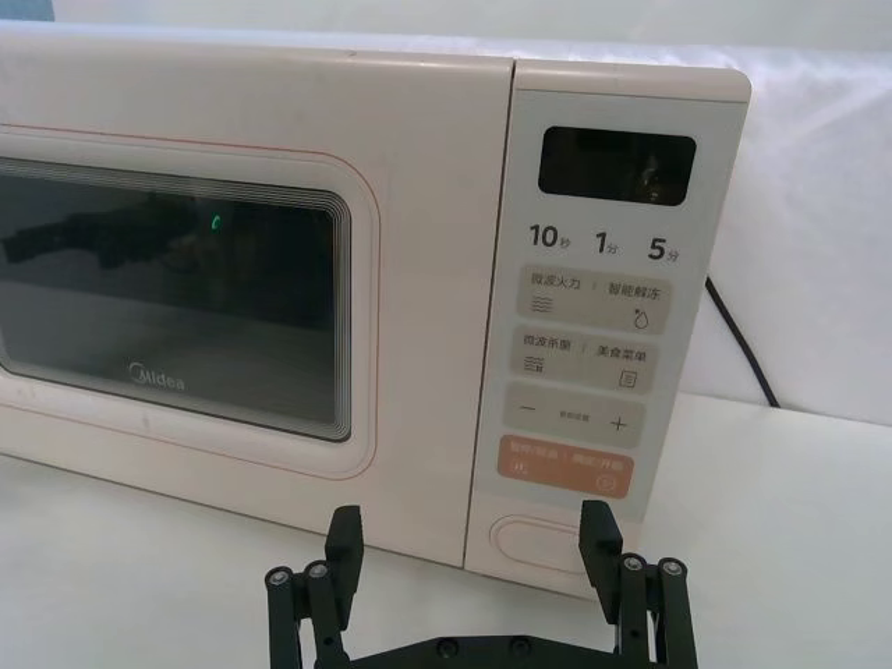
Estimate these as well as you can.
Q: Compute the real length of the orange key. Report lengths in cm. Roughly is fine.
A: 6 centimeters
